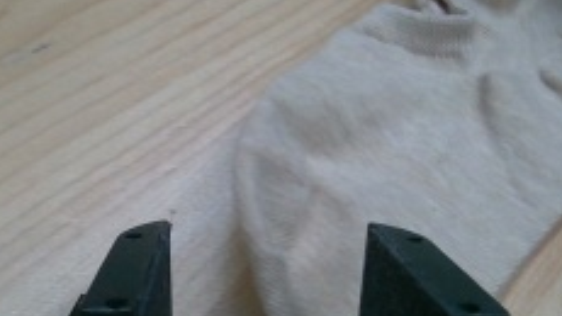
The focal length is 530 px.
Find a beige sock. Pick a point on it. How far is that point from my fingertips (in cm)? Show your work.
Where the fingertips would meet: pixel (261, 271), depth ≈ 11.4 cm
Beige sock: pixel (436, 132), depth ≈ 15.6 cm
Forward = object depth - fingertip depth = 15.6 - 11.4 = 4.2 cm
Right of the fingertips ≈ 5.6 cm
Down from the fingertips ≈ -3.8 cm
Distance = √(forward² + right² + down²) = √(4.2² + 5.6² + (-3.8)²) = 8.0 cm
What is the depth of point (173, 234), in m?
0.13
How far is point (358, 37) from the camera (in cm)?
17.0
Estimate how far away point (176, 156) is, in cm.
14.6
